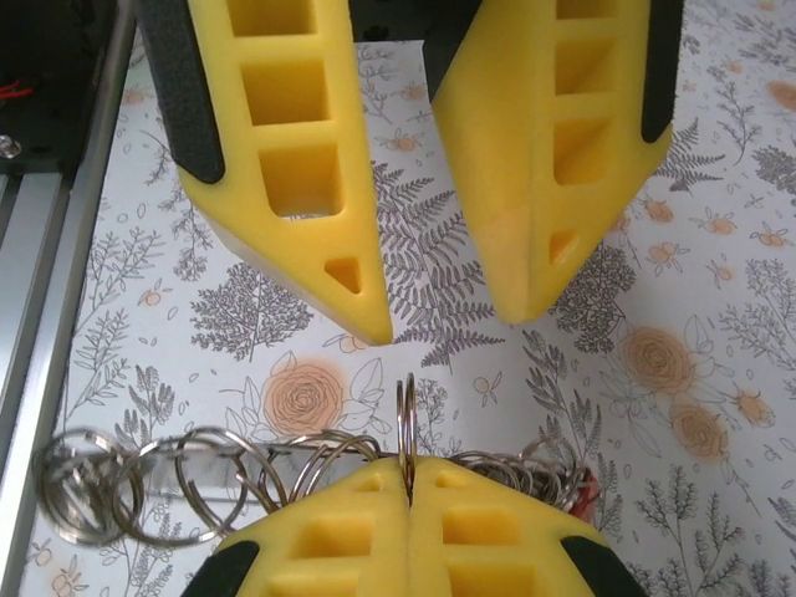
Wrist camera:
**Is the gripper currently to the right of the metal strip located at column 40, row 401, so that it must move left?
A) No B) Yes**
B

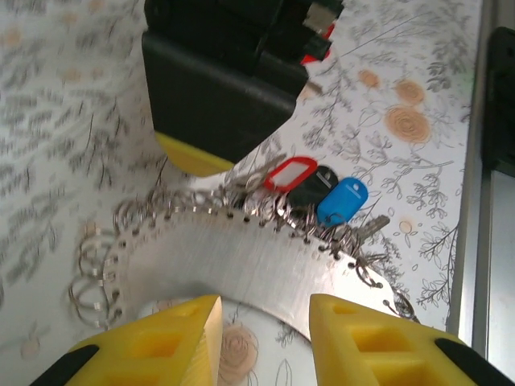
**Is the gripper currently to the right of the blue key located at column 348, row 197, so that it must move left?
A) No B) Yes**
A

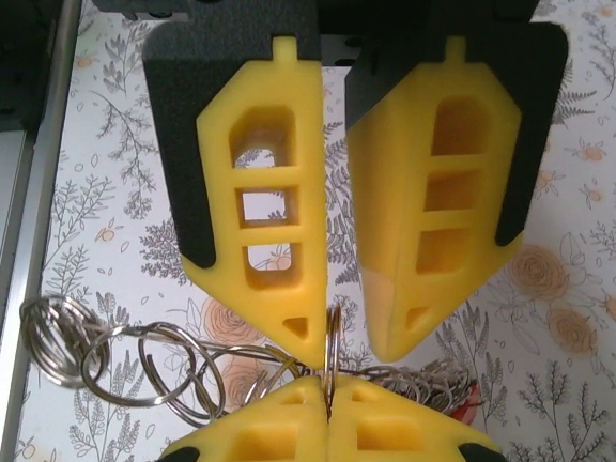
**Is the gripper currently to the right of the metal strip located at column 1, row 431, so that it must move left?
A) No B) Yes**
B

